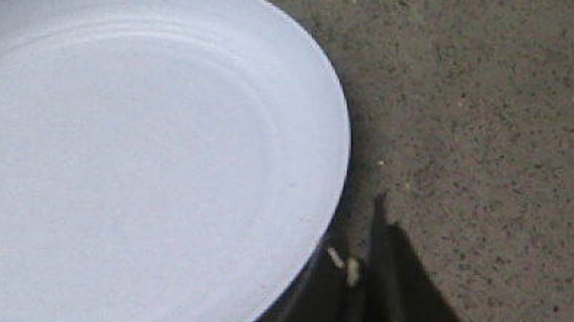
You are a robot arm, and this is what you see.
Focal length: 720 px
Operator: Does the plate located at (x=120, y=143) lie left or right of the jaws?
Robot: Left, I think.
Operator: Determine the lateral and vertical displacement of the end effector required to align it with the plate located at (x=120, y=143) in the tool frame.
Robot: Go 11.2 cm to the left and 7.0 cm down.
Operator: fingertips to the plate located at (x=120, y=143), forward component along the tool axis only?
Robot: Estimated 20.7 cm.
